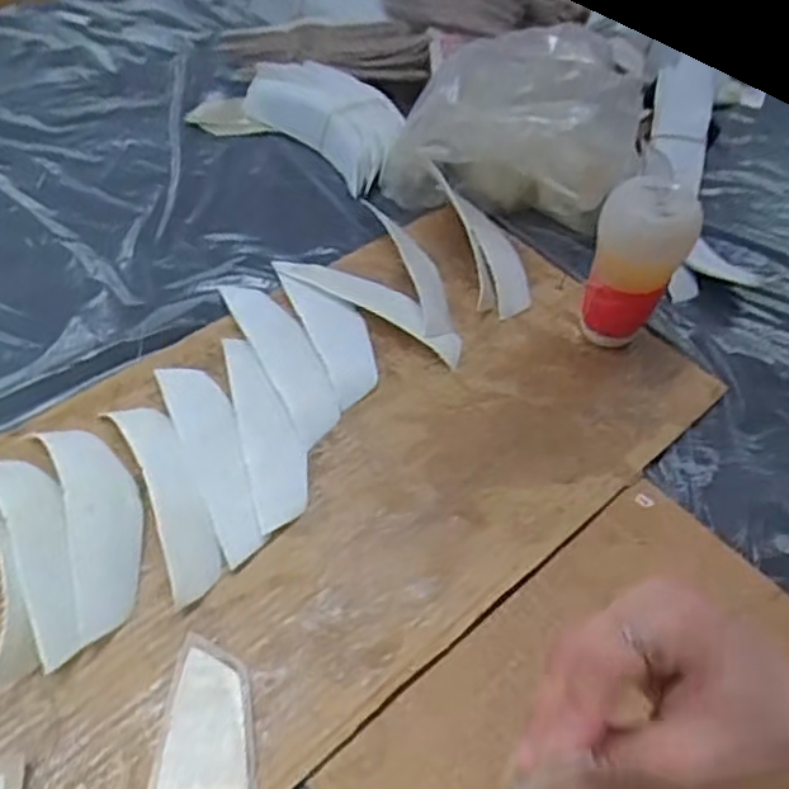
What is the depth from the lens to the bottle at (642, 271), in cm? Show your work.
Opposite edges: (676, 182), (585, 335)
True span across the view: about 13.1 cm
Apparent span = sqrt((676 - 585)^2 + (335 - 182)^2) = 178 px
Focal length: about 750 px
Distance = focal length * true span / apparent span = 750 * 13.1 / 178 = 55.2 cm
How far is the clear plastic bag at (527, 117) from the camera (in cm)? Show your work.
Opposite edges: (383, 164), (640, 164)
True span across the view: about 21.8 cm
Apparent span = 640 - 383 = 257 px
Distance = focal length * true span / apparent span = 750 * 21.8 / 257 = 63.6 cm
